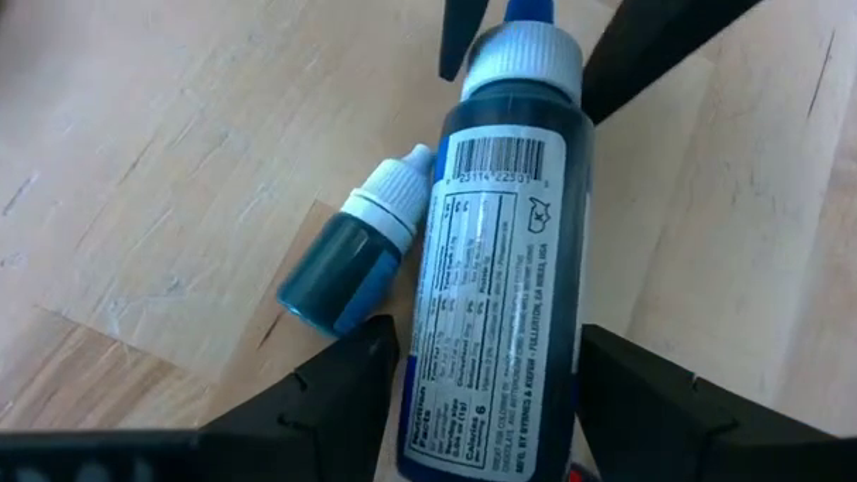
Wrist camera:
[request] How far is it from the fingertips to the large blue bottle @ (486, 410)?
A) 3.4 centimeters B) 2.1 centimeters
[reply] A
